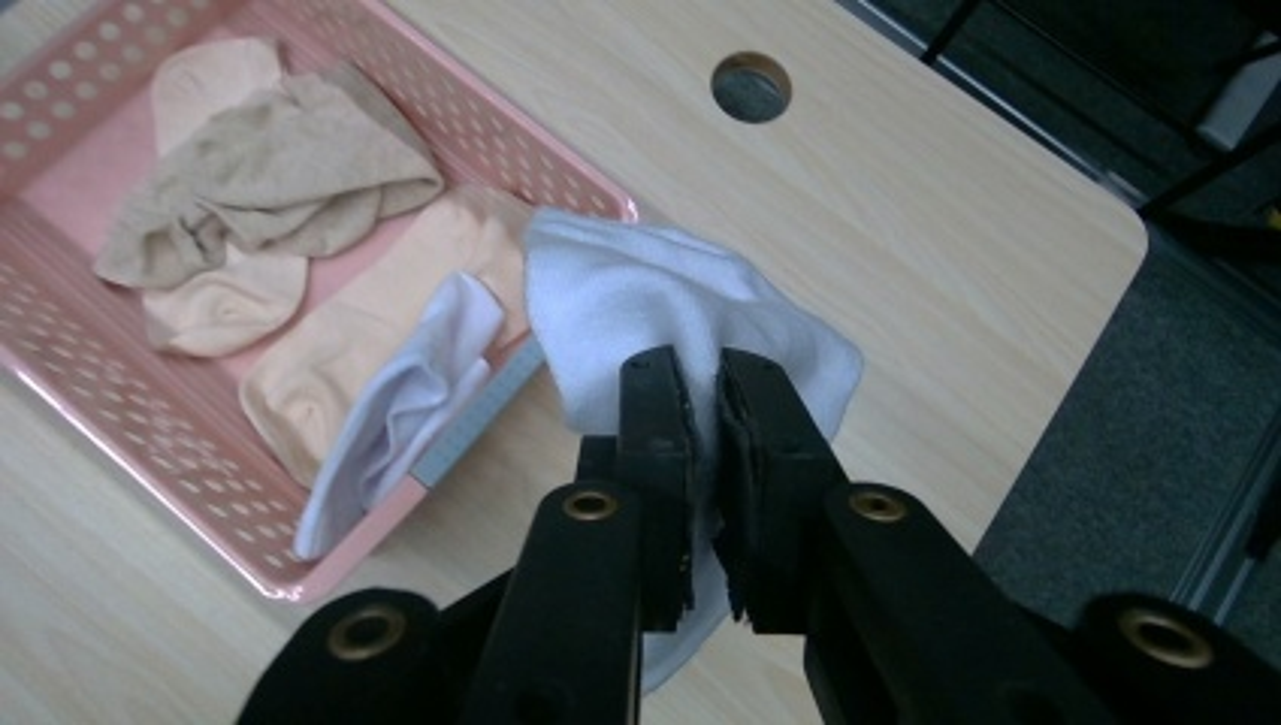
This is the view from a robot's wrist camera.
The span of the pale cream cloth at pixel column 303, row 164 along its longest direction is 0.172 metres.
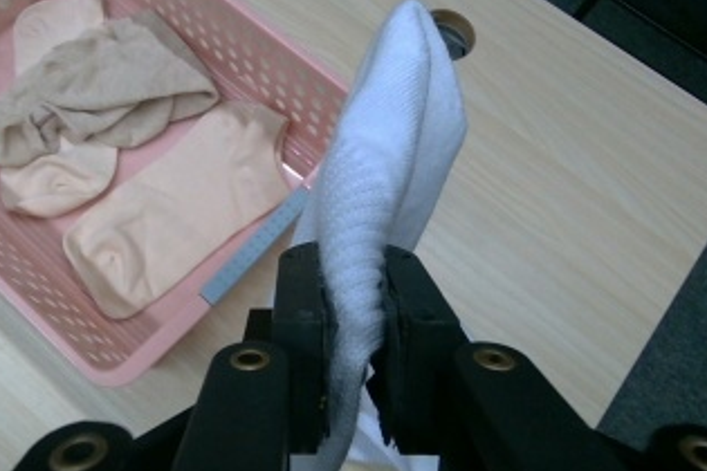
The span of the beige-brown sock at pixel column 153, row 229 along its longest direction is 0.172 metres.
